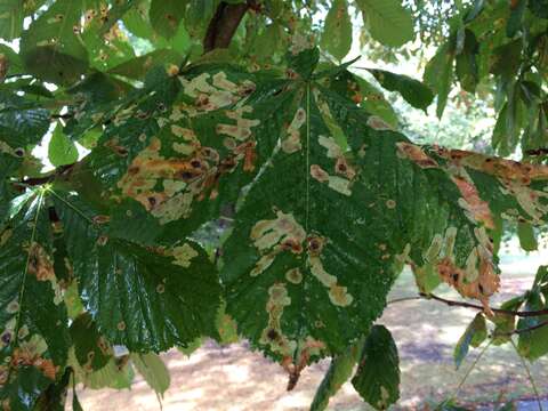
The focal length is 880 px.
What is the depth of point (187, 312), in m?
0.563
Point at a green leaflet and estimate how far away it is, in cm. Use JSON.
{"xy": [340, 233], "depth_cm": 48.5}
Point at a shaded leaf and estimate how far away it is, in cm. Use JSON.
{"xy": [138, 282], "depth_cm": 56.7}
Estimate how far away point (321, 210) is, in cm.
49.1
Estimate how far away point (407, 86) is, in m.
0.821
